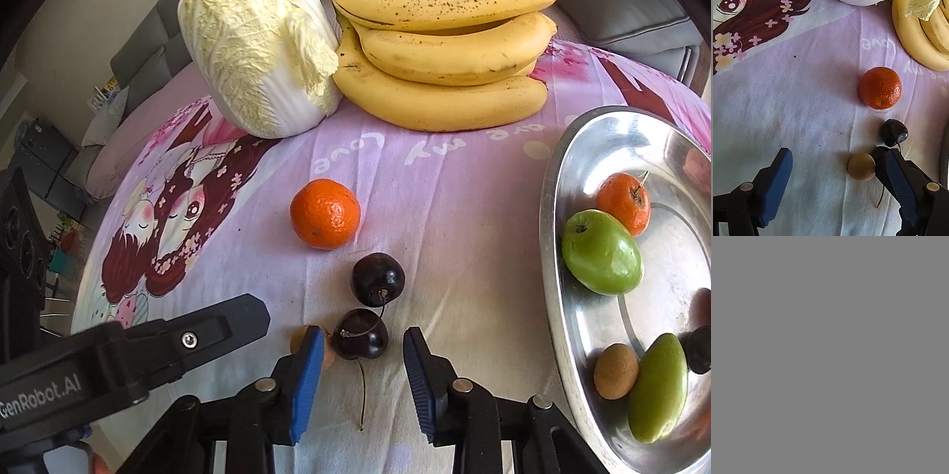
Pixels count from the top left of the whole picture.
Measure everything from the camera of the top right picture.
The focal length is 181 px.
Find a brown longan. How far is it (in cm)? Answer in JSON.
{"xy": [861, 167], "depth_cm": 14.2}
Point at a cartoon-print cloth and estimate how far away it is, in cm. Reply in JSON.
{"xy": [808, 126], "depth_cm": 14.3}
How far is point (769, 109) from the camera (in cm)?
13.1
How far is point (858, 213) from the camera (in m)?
0.14
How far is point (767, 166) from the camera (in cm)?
12.1
